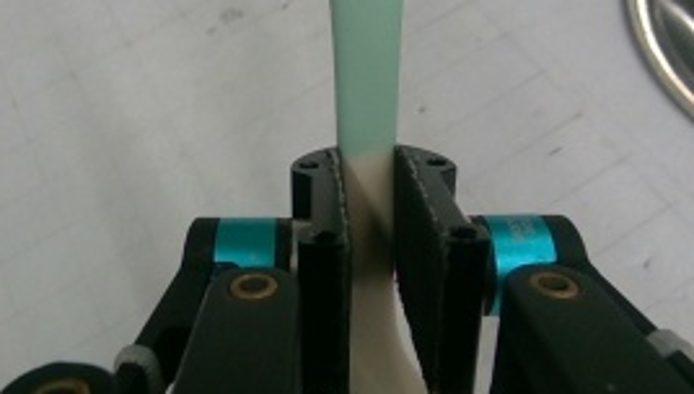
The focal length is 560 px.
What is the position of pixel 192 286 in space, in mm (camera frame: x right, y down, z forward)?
(-21, 12, 75)

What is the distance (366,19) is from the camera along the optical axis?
8.7 centimetres

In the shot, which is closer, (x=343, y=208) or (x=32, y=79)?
(x=343, y=208)

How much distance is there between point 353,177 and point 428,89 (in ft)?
0.34

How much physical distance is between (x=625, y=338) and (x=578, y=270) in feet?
0.06

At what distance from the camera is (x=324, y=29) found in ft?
0.68

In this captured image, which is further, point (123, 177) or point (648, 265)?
point (123, 177)

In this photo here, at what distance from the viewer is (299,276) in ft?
0.24

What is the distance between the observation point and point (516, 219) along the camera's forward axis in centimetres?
8.2

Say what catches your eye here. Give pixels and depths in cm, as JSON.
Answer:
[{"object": "utensil", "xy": [366, 9], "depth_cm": 8.6}]

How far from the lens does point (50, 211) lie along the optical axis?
18.6 cm

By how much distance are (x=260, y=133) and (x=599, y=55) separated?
119 millimetres

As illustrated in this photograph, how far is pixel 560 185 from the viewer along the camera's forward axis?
0.587 ft

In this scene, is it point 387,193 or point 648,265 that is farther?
point 648,265

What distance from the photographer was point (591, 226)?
0.568 ft

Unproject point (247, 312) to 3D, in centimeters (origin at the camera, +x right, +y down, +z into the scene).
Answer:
(-1.1, 1.3, 6.2)

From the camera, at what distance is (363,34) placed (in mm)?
88
